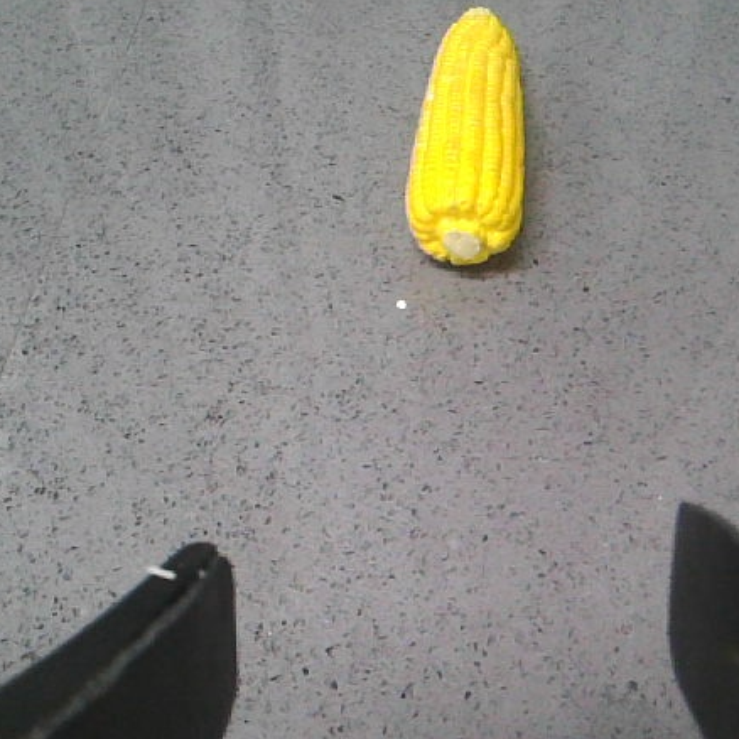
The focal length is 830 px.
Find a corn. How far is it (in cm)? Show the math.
Location: (468, 162)
Endpoints: (417, 135), (523, 135)
Size in pixels = 523 − 417 = 106 px
True size ≈ 4.9 cm
Distance from the camera = focal length × true size ÷ size in pixels = 830 × 4.9 ÷ 106 = 38.4 cm
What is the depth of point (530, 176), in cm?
41.6
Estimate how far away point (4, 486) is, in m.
0.300
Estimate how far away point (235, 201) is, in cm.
39.6
